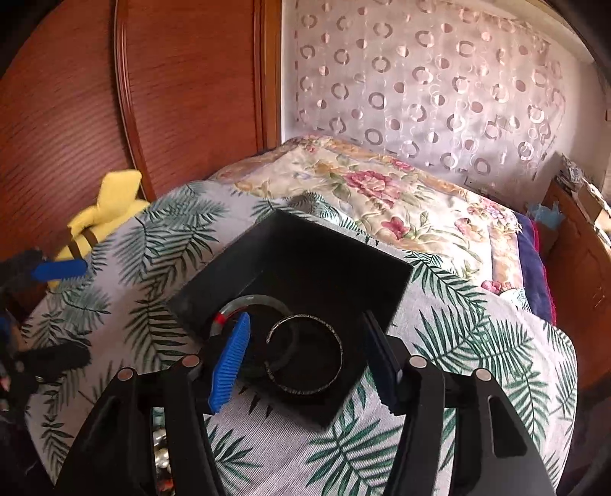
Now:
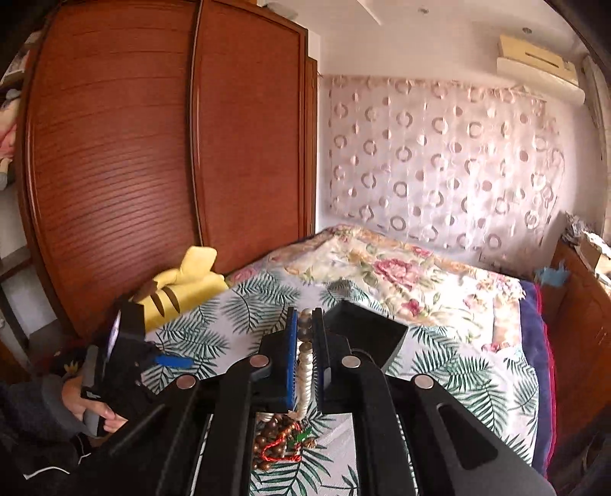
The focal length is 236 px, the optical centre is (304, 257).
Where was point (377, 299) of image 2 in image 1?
[350, 216]
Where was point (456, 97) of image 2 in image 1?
[445, 14]
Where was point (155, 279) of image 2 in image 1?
[70, 224]
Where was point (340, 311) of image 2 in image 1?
[273, 230]
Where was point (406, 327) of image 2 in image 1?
[407, 265]
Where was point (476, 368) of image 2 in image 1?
[513, 342]
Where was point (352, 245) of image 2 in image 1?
[320, 155]
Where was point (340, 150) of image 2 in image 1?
[308, 61]
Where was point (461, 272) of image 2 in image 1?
[450, 192]
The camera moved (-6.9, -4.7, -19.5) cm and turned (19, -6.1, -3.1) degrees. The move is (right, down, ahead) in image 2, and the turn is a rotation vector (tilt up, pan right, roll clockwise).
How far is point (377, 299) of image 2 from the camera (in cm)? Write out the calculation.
In image 1: (350, 216)
Lens distortion: small
Corrected for the turn = (350, 216) rotated by (-19, 6.1, 3.1) degrees = (377, 298)
Parallax in y = 298 - 299 = -1 px, too small to triangulate
Depth ≈ 95.1 cm
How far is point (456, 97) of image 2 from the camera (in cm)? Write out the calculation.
In image 1: (445, 14)
Lens distortion: too large to triangulate
Depth ≈ 130.1 cm
